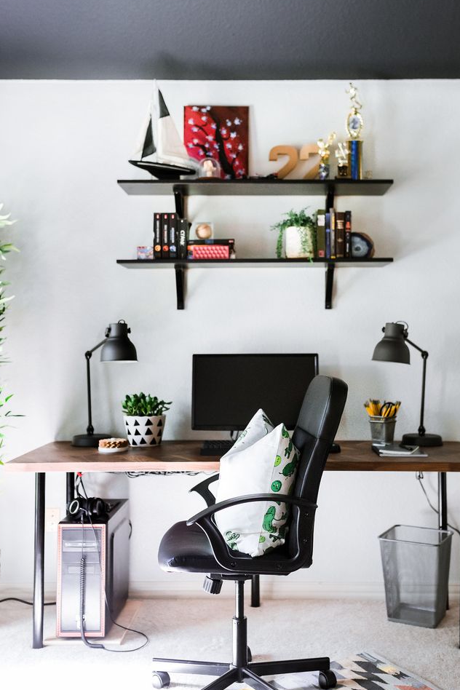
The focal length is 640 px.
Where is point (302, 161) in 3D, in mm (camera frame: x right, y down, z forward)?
(367, -927, 3194)

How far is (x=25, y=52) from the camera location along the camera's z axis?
9.59ft

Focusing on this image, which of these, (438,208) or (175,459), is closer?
(175,459)

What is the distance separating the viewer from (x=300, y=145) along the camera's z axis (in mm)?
3198

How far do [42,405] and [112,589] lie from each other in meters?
1.00

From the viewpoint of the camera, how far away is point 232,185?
3025 mm

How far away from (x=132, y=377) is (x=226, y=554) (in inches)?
55.0

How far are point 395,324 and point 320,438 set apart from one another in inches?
39.7

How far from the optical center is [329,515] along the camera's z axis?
3.22 metres

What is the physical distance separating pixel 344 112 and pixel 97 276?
1505 millimetres

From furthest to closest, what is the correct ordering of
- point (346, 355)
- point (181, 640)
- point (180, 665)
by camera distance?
point (346, 355) → point (181, 640) → point (180, 665)

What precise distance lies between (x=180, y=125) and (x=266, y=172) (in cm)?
49

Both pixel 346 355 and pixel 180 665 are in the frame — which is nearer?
pixel 180 665

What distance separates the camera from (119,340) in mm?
2952

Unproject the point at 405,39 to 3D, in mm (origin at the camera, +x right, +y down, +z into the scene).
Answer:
(775, -1346, 2760)

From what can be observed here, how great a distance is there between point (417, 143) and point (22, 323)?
2.21 metres

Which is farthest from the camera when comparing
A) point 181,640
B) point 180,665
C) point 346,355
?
point 346,355

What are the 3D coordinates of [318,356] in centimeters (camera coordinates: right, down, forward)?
(44, 6, 315)

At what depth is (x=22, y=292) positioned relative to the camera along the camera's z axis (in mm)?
3263

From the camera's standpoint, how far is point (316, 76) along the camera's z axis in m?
3.15

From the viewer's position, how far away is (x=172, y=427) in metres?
3.21

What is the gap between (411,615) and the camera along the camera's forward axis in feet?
9.42
